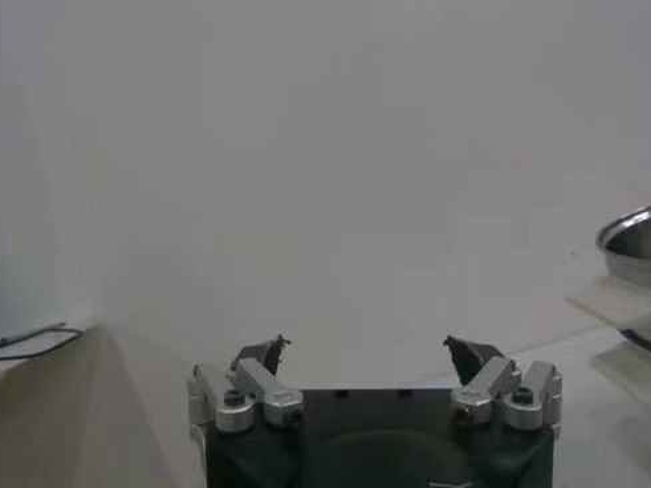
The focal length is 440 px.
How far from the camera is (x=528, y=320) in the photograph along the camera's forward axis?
27.71 inches

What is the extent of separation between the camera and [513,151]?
66.4cm

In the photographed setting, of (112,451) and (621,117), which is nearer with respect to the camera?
(621,117)

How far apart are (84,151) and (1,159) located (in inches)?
4.81

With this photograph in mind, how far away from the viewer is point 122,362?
2.305ft

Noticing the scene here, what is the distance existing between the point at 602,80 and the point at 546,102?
0.09 meters

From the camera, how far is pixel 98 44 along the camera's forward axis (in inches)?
25.03

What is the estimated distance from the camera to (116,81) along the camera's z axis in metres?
0.64

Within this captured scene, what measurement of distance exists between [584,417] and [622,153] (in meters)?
0.42

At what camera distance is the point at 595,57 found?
645 mm

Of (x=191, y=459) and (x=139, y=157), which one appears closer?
(x=139, y=157)

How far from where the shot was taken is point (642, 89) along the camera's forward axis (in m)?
0.65

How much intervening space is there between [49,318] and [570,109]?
2.858ft

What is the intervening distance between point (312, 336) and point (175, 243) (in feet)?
0.84

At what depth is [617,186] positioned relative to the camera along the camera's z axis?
676 millimetres

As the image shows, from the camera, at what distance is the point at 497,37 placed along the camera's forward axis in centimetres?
63.7

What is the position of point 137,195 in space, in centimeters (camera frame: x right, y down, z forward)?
(-28.2, -7.2, 66.6)

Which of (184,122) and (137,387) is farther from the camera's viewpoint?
(137,387)

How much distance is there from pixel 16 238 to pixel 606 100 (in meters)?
0.93

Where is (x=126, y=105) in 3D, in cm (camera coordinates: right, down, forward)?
(-29.0, -20.2, 64.8)

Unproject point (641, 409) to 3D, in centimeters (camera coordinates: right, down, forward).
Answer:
(36.6, 19.1, 48.5)
